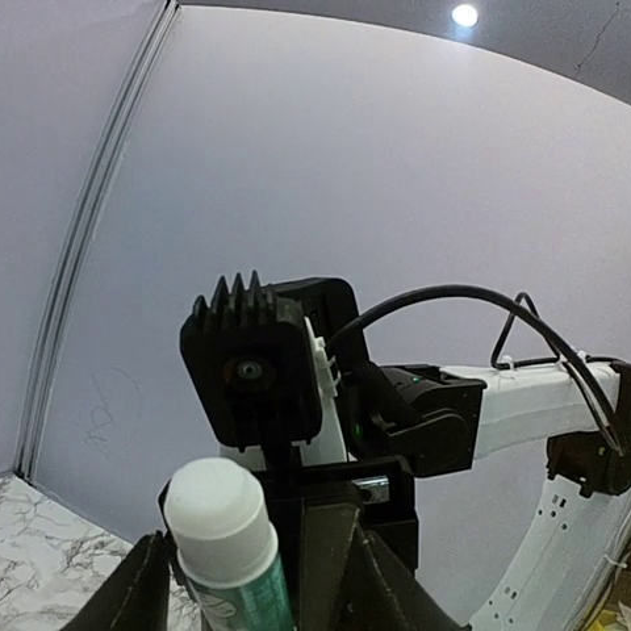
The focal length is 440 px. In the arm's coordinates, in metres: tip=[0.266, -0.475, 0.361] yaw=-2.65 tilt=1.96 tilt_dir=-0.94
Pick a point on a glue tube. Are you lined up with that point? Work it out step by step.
Glue tube: at (222, 529)
Spot straight below the gripper: below the picture
Error right in the picture ≈ -0.012 m
Error up in the picture ≈ -0.024 m, after correcting for the viewing angle (in raw pixels, the point is above the landing spot)
Picture right, in the arm's axes = (cos(yaw), sin(yaw)) = (cos(-2.65), sin(-2.65)) = (-0.882, -0.472)
Picture up, in the arm's axes = (-sin(yaw), cos(yaw)) = (0.472, -0.882)
Move = error right · picture right + error up · picture up = -0.012 · (-0.882, -0.472) + (-0.024) · (0.472, -0.882) = (-0.001, 0.027) m
New position = tip + move = (0.266, -0.475) + (-0.001, 0.027) = (0.265, -0.448) m
Length of the move = √((-0.001)² + 0.027²) = 0.027 m
Lined up (within 0.02 m)? 0.027 ≥ 0.02, so no
